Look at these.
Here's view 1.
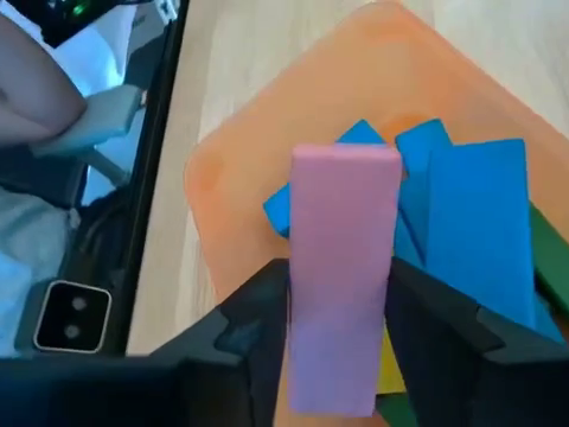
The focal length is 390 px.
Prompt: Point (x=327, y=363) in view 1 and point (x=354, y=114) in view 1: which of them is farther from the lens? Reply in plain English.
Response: The more distant is point (x=354, y=114) in view 1.

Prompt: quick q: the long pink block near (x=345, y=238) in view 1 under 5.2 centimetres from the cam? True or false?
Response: False

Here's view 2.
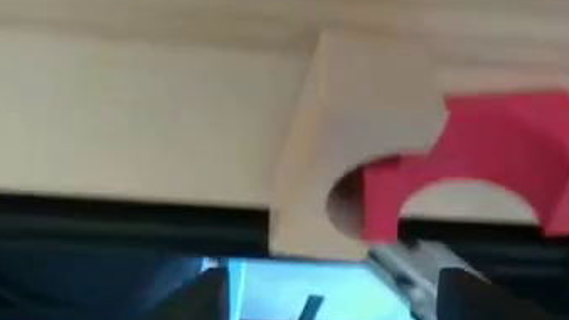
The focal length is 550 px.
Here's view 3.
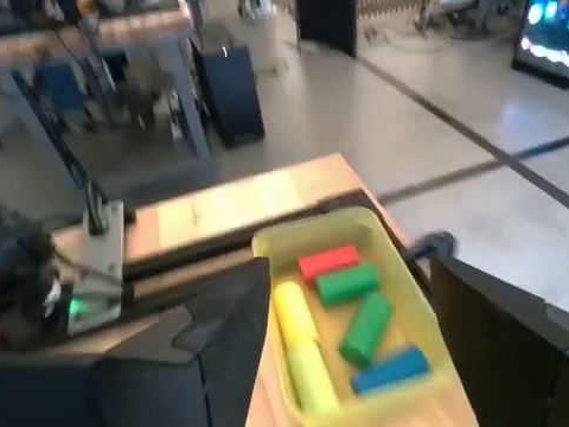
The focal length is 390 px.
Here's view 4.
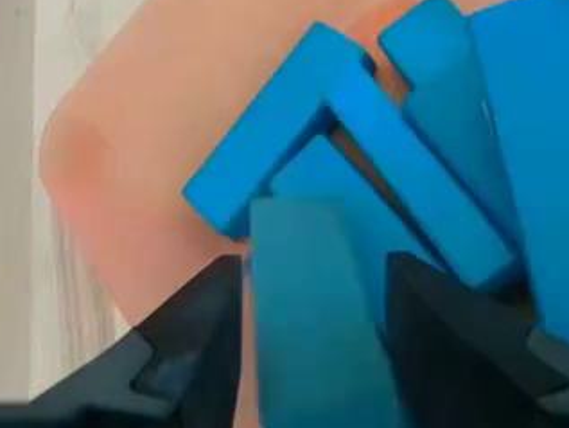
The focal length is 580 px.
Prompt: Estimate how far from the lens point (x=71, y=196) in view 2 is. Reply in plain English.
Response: Looks like 20 centimetres.

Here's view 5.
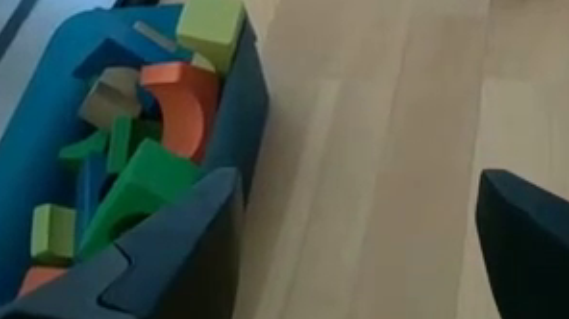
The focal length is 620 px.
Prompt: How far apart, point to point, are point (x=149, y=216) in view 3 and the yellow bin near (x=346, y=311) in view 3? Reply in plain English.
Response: Estimated: 31 centimetres.

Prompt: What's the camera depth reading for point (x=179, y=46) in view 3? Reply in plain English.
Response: I'd say 150 centimetres.

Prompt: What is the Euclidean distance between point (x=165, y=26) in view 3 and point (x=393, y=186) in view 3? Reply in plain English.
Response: They're about 115 centimetres apart.

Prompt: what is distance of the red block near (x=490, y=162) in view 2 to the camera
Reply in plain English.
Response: Its depth is about 15 centimetres.

